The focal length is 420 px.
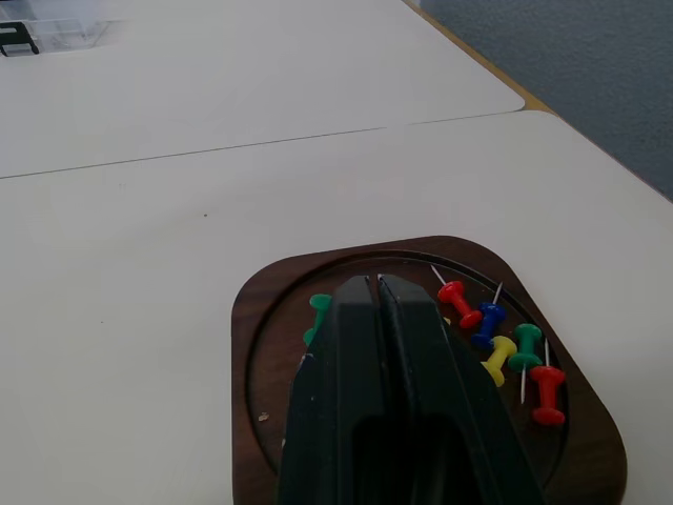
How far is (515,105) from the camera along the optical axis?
0.889ft

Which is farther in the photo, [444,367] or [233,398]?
[233,398]

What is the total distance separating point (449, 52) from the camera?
34.2cm

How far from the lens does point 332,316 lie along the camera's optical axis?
73mm

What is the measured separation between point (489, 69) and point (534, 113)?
73 mm

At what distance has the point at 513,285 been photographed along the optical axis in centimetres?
15.4

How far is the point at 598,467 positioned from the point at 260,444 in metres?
0.09

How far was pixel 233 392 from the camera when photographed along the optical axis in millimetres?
122

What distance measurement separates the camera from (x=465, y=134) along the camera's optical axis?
24.4 centimetres

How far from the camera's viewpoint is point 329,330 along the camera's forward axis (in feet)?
0.23

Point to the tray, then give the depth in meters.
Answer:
(263, 316), 0.139 meters

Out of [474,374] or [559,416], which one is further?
[559,416]

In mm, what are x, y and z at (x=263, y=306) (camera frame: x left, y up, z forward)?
(23, -18, 142)

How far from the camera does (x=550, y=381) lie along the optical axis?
0.13 metres

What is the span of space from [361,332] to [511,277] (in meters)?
0.11

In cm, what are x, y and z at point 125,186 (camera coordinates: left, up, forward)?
(10.5, 3.4, 21.0)

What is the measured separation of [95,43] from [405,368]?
1.400ft

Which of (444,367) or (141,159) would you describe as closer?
(444,367)
